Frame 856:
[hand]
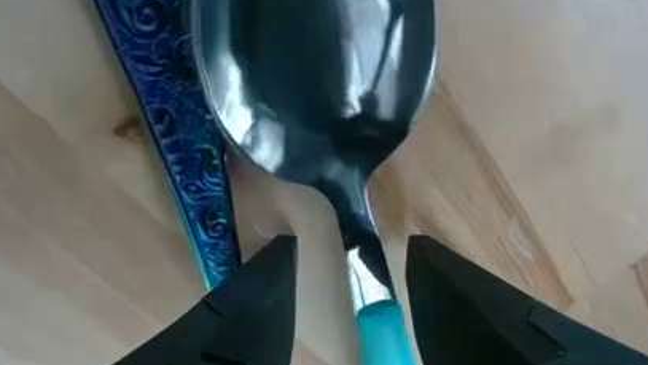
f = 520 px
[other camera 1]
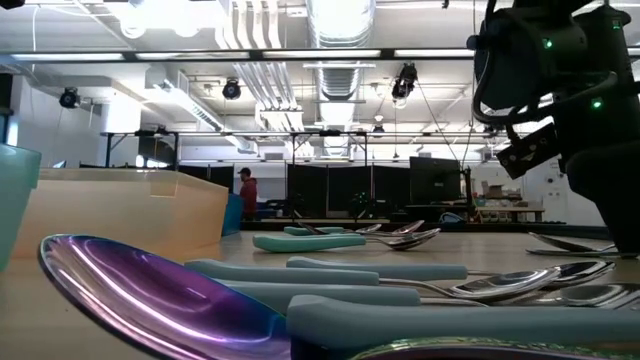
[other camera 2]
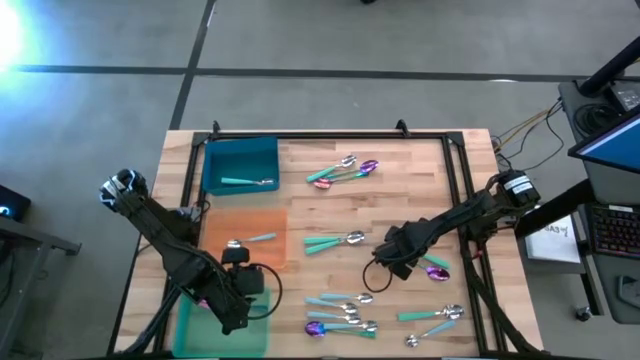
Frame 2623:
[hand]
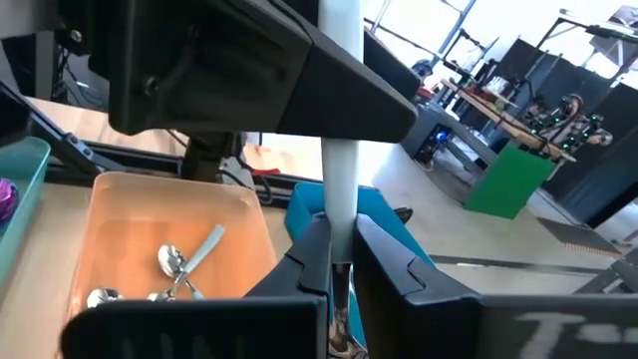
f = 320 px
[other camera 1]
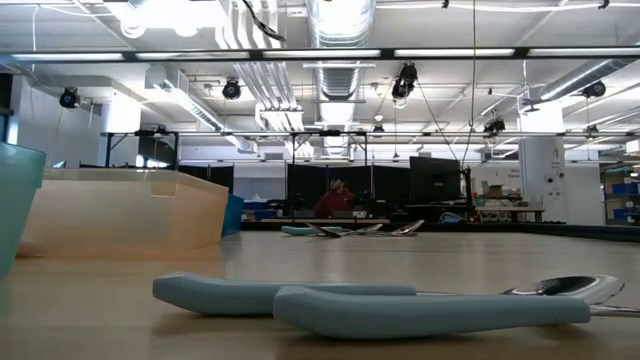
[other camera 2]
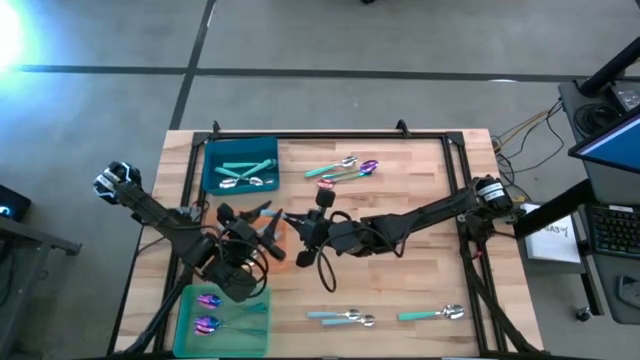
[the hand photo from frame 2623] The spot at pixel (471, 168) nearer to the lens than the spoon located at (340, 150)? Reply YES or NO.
NO

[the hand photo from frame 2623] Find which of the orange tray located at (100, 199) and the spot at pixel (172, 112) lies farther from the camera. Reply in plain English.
Comparing the spot at pixel (172, 112) and the orange tray located at (100, 199), the more distant object is the orange tray located at (100, 199).

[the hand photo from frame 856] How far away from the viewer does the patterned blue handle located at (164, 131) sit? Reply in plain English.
Looking through the camera, the patterned blue handle located at (164, 131) is about 8.8 cm away.

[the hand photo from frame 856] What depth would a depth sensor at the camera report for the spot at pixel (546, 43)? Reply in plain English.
Relative to the camera, the spot at pixel (546, 43) sits at a depth of 10.2 cm.

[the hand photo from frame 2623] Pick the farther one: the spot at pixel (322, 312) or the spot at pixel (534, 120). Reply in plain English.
Depth comparison of the spot at pixel (322, 312) and the spot at pixel (534, 120): the farther is the spot at pixel (534, 120).

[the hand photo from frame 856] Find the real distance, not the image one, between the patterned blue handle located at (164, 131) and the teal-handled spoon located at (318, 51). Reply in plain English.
The Euclidean distance from the patterned blue handle located at (164, 131) to the teal-handled spoon located at (318, 51) measures 3.0 cm.

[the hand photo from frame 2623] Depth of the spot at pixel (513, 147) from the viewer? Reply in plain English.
The range from the camera to the spot at pixel (513, 147) is 286.8 cm.

